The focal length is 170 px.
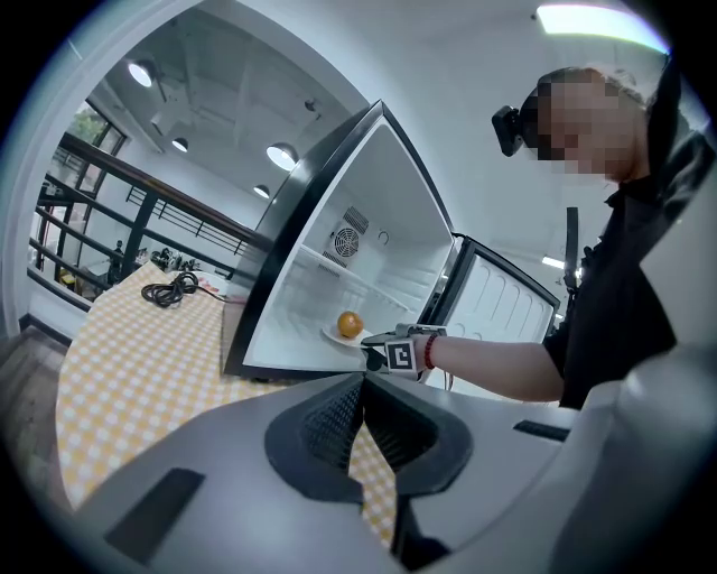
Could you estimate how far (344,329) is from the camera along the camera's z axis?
1.421 ft

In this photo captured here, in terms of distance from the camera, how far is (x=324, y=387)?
0.276ft

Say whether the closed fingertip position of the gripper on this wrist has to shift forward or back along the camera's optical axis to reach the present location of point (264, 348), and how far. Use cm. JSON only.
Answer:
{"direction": "forward", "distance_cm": 14.0}

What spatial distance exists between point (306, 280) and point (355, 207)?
25.3 centimetres

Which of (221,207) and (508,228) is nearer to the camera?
(508,228)

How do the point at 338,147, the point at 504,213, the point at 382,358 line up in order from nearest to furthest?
the point at 338,147, the point at 382,358, the point at 504,213

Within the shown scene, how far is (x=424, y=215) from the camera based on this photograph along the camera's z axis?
401 millimetres

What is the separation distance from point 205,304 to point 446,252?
2.182 ft

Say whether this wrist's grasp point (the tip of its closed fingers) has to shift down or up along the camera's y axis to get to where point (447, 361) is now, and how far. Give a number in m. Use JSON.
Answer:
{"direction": "down", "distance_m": 0.067}

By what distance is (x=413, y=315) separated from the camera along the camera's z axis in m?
0.460

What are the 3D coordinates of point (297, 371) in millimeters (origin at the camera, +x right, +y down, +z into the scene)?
(-105, 140, 258)

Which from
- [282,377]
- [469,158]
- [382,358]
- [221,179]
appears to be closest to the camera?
[282,377]

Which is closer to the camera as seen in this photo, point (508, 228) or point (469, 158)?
point (469, 158)

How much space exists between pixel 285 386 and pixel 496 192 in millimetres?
3706

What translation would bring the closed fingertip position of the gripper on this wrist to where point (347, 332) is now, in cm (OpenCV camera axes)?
(-4.0, 6.2, 32.1)

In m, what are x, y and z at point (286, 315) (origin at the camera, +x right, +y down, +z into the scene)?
(-0.196, 0.073, 0.425)

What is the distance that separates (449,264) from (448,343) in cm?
27.0

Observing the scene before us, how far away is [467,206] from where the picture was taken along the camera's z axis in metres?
2.154

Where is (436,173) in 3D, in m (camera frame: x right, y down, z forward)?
(0.816, -1.235, 1.520)

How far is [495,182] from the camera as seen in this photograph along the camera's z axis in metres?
2.071

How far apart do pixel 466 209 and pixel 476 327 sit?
2.509 meters

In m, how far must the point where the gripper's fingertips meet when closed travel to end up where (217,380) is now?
0.242

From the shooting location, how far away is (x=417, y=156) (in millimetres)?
265

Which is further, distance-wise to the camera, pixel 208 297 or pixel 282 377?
pixel 208 297

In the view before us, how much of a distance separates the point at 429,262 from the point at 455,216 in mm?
2083

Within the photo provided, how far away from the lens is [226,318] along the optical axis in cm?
27.0

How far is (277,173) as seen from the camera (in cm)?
314.4
